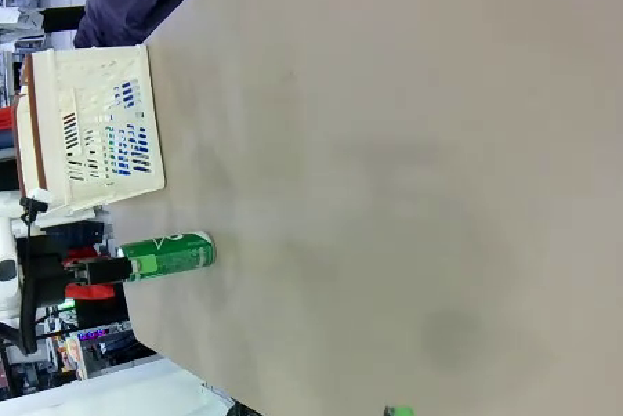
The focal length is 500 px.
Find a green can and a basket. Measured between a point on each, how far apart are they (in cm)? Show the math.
Green can: pixel (166, 256), depth ≈ 64.1 cm
Basket: pixel (86, 140), depth ≈ 72.8 cm
Difference across the image ≈ 24.0 cm
Depth difference = 72.8 − 64.1 = 8.7 cm
Straight-line distance = √(difference across the image² + depth difference²) = √(24.0² + 8.7²) = 25.5 cm
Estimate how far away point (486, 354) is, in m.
0.341
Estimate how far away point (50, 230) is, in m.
2.007
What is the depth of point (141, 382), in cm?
214.2
